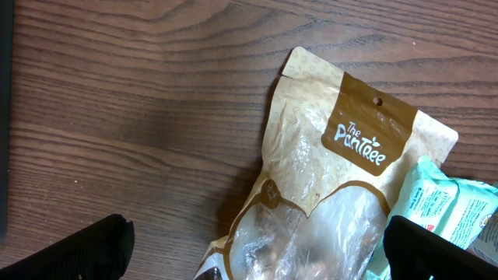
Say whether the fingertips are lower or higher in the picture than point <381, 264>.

higher

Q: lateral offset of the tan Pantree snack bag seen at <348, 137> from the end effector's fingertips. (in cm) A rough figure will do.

right by 7

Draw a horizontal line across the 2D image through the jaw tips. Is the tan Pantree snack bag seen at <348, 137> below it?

no

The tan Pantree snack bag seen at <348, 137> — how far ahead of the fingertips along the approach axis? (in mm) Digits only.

94

